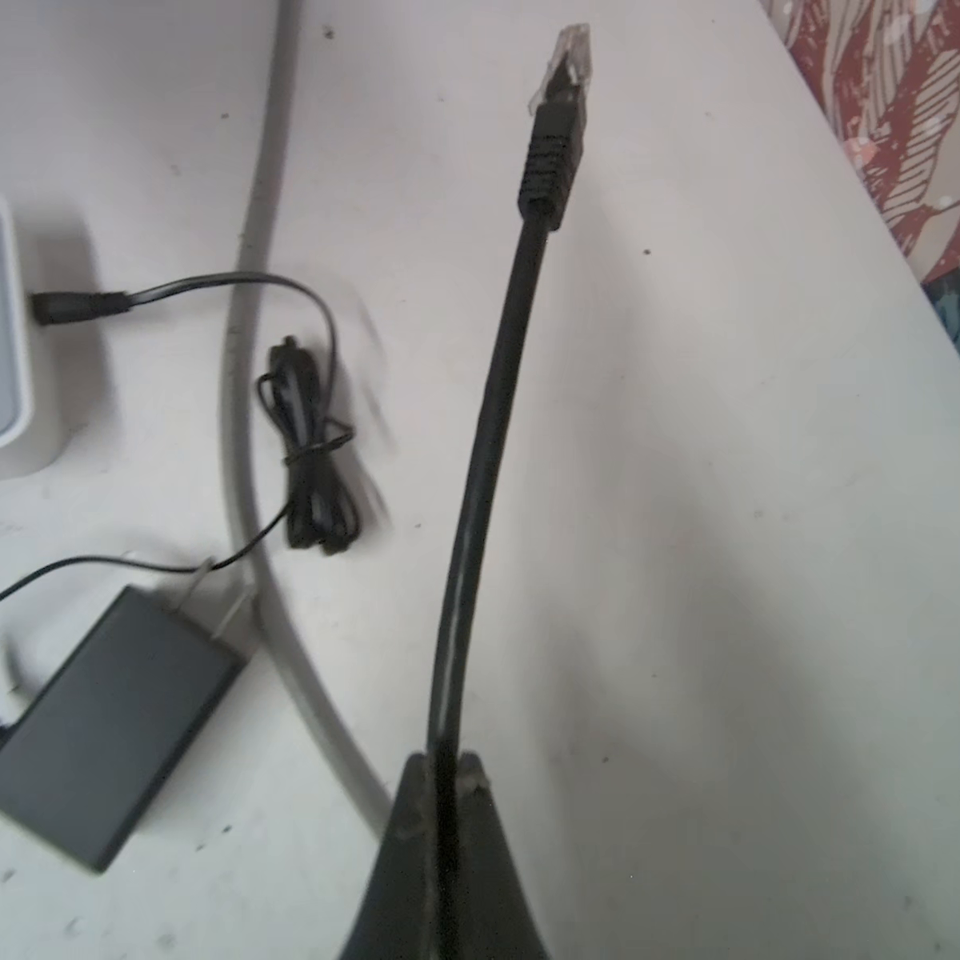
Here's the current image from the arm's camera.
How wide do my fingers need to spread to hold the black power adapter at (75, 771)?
3.3 cm.
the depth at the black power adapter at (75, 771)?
11.9 cm.
